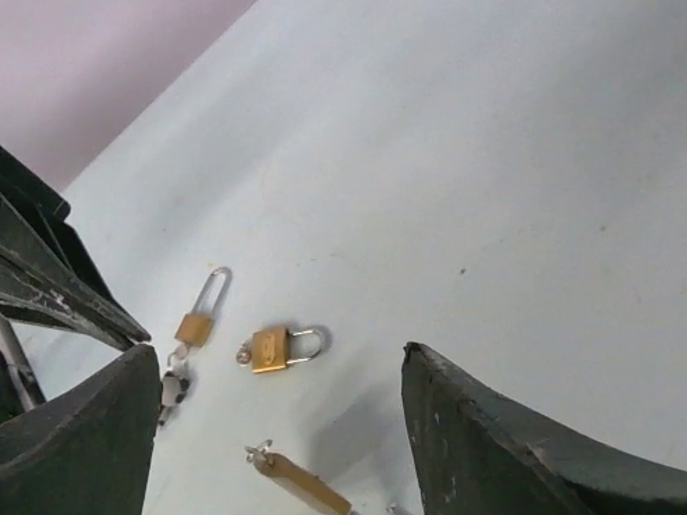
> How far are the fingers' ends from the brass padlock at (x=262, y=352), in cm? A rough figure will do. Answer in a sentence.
Measured at the fingertips, my distance to the brass padlock at (x=262, y=352) is 36 centimetres.
